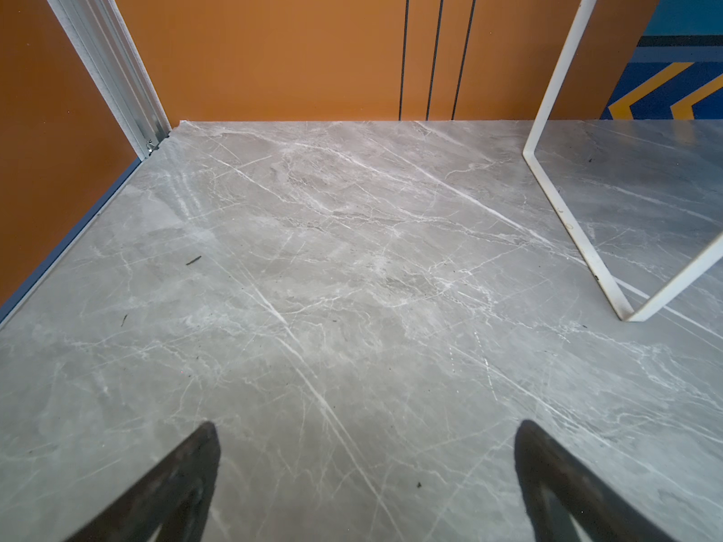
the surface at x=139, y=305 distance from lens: 21.7 centimeters
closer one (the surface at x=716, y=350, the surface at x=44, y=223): the surface at x=716, y=350
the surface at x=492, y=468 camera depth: 14.9 centimeters
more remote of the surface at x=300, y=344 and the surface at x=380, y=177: the surface at x=380, y=177
